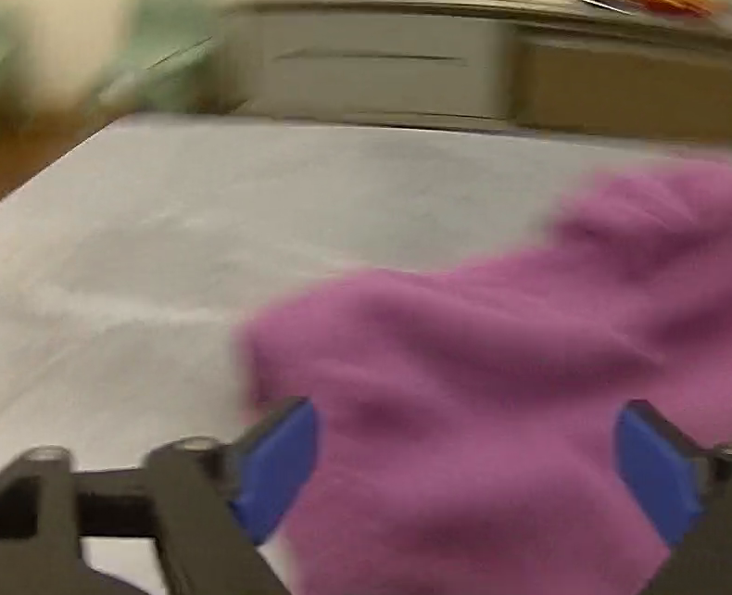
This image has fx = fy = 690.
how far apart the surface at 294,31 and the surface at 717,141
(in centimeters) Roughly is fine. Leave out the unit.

99

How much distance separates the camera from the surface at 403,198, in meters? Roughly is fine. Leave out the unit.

0.53

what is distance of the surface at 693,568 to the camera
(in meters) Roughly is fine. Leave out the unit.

0.07

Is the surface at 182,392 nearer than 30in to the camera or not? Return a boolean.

True

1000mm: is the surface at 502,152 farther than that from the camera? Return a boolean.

False

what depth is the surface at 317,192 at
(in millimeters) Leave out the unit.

551

